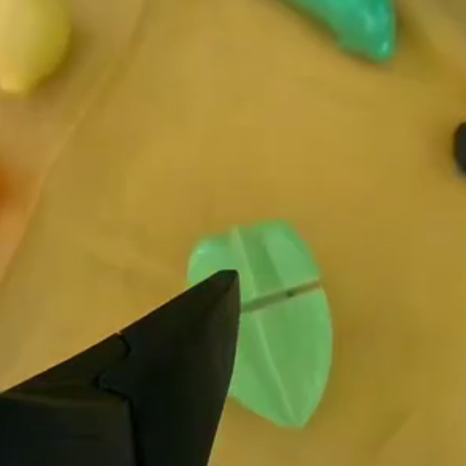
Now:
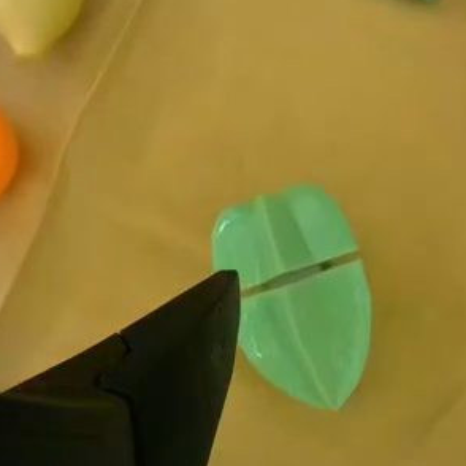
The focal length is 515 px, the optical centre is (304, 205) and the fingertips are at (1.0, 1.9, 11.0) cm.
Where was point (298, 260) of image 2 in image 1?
[269, 286]
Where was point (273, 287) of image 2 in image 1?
[246, 310]
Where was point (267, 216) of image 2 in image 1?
[242, 244]
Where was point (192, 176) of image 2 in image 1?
[166, 210]
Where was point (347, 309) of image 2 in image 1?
[312, 334]
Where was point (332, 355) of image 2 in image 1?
[298, 377]
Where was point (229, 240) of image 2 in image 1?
[204, 266]
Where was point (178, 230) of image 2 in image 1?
[151, 260]
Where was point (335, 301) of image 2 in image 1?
[301, 326]
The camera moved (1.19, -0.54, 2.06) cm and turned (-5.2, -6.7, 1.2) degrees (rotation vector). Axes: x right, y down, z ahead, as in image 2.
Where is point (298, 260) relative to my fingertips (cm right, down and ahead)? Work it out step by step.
Same point in image 1: (269, 286)
Lens distortion: small
Corrected for the turn = (269, 286) rotated by (5.2, 6.7, -1.2) degrees = (331, 239)
Shift in x = 331 - 298 = 33 px
Pixels from centre = 331 - 304 = 27 px
Depth = (focal length × move right - pixels from centre × move ahead) / shift = (515 × 1.19 - 27 × 2.06) / 33 = (612.85 - 55.62) / 33 = 557.23 / 33 = 16.9 cm
Right of the camera = (x - centre x) × depth / focal length = (298 - 304) × 16.9 / 515 = -0.2 cm
Down from the camera = (y - centre y) × depth / focal length = (260 - 205) × 16.9 / 515 = 1.8 cm
Offset = (right, down, depth) - fingertips = (-0.2, 1.8, 16.9) - (1.0, 1.9, 11.0) = (-1.2, -0.1, 5.9) cm
Is that point where the fingertips would close? no
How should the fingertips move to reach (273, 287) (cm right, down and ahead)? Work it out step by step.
Same point in image 1: (246, 310)
Lens distortion: small
Corrected for the turn = (246, 310) rotated by (5.2, 6.7, -1.2) degrees = (309, 262)
Shift in x = 309 - 273 = 36 px
Pixels from centre = 309 - 304 = 5 px
Depth = (focal length × move right - pixels from centre × move ahead) / shift = (515 × 1.19 - 5 × 2.06) / 36 = (612.85 - 10.3) / 36 = 602.55 / 36 = 16.7 cm
Right of the camera = (x - centre x) × depth / focal length = (273 - 304) × 16.7 / 515 = -1.0 cm
Down from the camera = (y - centre y) × depth / focal length = (287 - 205) × 16.7 / 515 = 2.7 cm
Offset = (right, down, depth) - fingertips = (-1.0, 2.7, 16.7) - (1.0, 1.9, 11.0) = (-2.0, 0.8, 5.7) cm
Is that point where the fingertips would close? no
